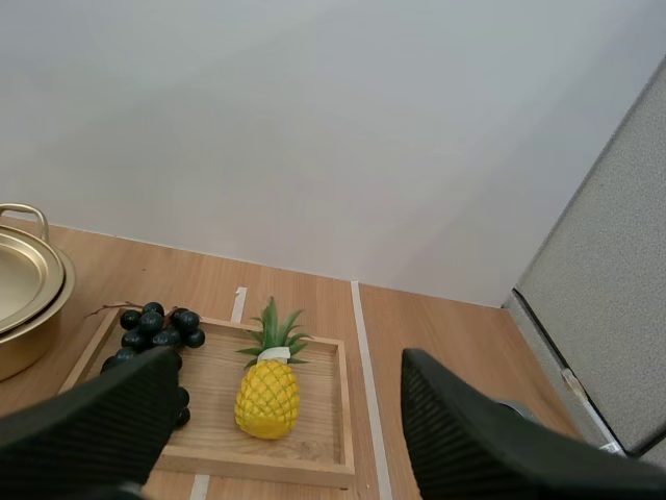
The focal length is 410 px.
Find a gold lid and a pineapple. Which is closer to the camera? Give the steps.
Gold lid: at (31, 266), depth ~ 39.0 cm
Pineapple: at (266, 398), depth ~ 34.5 cm
Depths: 34.5 < 39.0
Answer: pineapple
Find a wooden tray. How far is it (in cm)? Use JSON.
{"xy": [315, 455], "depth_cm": 37.1}
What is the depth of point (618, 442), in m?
0.450
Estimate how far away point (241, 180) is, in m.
0.526
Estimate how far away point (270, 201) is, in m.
0.545
